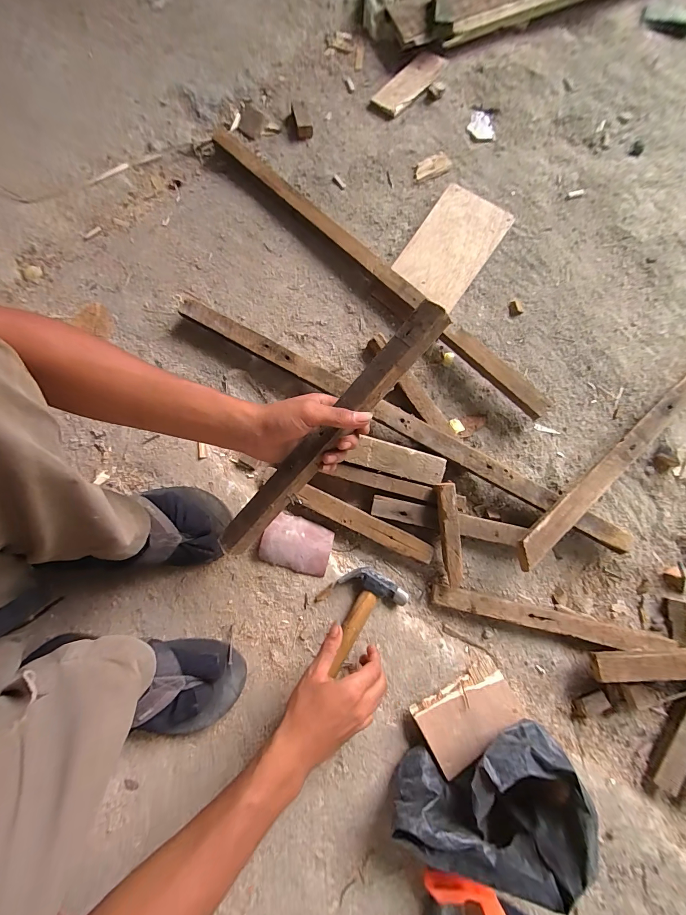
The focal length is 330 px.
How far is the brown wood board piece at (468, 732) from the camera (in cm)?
43.4
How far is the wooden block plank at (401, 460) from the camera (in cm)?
50.2
